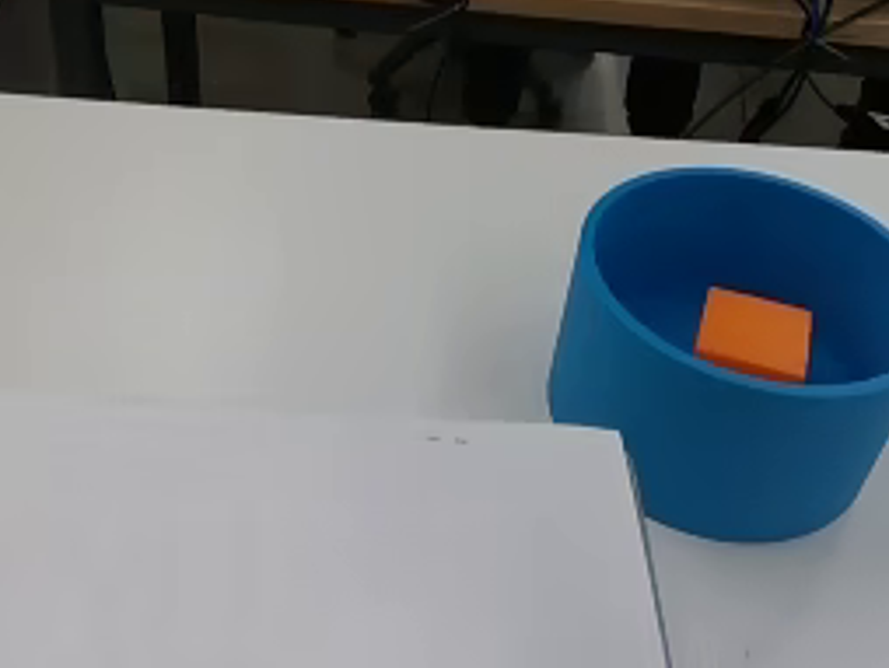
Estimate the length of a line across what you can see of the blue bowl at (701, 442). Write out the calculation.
True span: about 15.4 cm
Edges: (575, 266), (886, 435)
Apparent span = sqrt((886 - 575)^2 + (435 - 266)^2) = 354 px
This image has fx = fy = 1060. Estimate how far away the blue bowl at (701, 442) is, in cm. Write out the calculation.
Distance from the camera = focal length * true span / apparent span = 1060 * 15.4 / 354 = 46.1 cm
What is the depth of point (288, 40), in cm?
279.2
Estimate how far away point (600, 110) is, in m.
2.580
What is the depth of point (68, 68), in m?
1.386
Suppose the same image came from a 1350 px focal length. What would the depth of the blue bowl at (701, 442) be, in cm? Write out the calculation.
Distance from the camera = focal length * true span / apparent span = 1350 * 15.4 / 354 = 58.7 cm
